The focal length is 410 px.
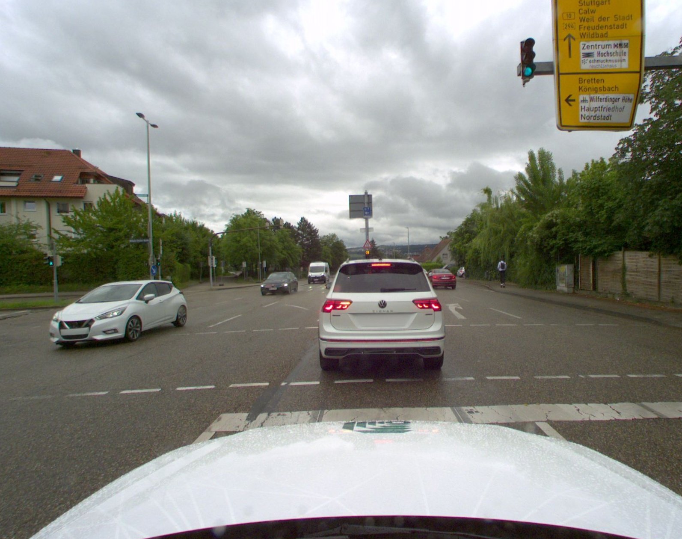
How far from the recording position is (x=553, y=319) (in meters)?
11.3

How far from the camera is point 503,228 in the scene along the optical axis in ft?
102

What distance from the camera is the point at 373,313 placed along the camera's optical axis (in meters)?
5.45

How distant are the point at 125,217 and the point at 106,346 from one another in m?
30.3

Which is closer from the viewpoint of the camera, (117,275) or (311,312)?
(311,312)

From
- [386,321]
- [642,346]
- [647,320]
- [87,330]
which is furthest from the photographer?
[647,320]

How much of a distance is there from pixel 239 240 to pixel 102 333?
52.9 m

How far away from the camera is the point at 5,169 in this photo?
43143 mm

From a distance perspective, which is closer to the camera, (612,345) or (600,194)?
(612,345)

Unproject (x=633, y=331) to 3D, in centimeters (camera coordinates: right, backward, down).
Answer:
(680, -916, 142)

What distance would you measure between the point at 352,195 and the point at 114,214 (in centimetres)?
2047

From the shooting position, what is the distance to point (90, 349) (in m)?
9.84

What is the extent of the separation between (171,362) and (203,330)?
12.6 ft

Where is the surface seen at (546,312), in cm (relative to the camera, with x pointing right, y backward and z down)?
(666, -1291, 138)

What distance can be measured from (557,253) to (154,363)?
18738mm

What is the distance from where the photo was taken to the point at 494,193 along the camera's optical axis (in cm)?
3388

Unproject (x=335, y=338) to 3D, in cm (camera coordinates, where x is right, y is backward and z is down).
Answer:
(-5, -553, 90)

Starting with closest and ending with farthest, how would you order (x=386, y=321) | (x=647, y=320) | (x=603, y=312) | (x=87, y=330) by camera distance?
(x=386, y=321) < (x=87, y=330) < (x=647, y=320) < (x=603, y=312)

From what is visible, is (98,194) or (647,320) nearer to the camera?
(647,320)

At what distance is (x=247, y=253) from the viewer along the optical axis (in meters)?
59.7

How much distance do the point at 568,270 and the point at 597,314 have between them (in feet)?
23.9

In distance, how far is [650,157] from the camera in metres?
12.6

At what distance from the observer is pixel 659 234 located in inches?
510
